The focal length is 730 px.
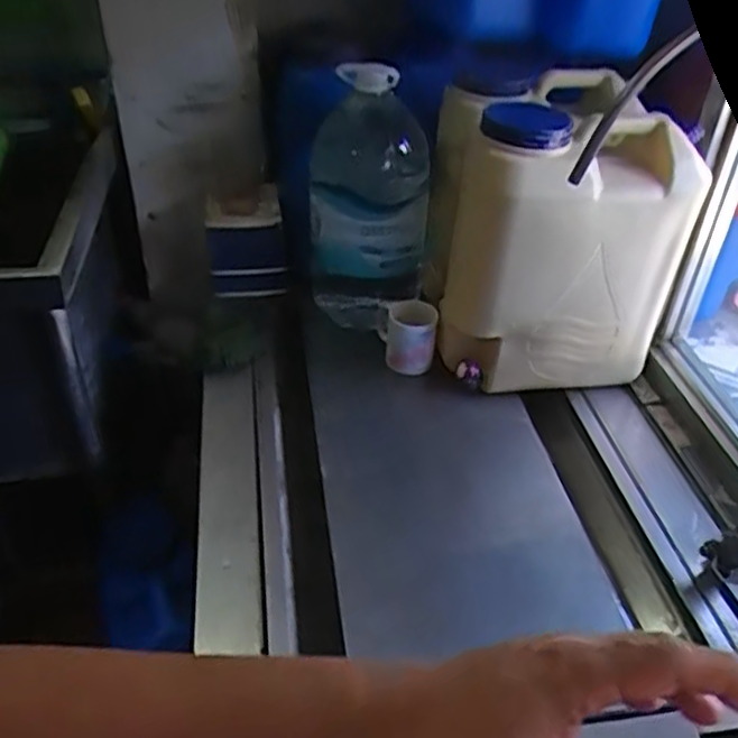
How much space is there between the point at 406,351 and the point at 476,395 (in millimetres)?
135

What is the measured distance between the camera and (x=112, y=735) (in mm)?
294

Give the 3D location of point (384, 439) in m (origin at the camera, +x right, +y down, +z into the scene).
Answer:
(0.023, 0.109, 1.127)

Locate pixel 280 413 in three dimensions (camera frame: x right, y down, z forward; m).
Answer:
(-0.135, 0.068, 1.115)

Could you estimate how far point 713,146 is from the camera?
40.48 inches

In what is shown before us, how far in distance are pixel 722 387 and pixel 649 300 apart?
258mm

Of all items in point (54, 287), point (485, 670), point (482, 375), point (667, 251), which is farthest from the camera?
point (482, 375)

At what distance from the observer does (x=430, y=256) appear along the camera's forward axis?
4.259ft

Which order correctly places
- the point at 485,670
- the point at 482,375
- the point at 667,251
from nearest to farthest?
1. the point at 485,670
2. the point at 667,251
3. the point at 482,375

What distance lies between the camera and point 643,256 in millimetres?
1041

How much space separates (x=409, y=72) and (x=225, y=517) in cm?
72.4

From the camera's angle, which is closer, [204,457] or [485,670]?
[485,670]

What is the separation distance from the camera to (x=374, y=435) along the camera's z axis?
3.699 feet

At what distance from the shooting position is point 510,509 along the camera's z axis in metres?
1.033

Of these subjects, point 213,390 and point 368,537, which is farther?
point 213,390

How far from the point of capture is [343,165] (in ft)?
3.814

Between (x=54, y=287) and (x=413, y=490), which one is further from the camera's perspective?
(x=413, y=490)

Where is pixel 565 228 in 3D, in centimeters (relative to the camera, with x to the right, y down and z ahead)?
(26.9, -19.2, 99.5)

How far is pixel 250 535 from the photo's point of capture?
0.951m

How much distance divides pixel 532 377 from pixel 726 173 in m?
0.407

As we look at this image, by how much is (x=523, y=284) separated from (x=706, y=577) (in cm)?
45.2

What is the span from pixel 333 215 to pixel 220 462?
0.433 meters

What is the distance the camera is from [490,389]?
1178mm
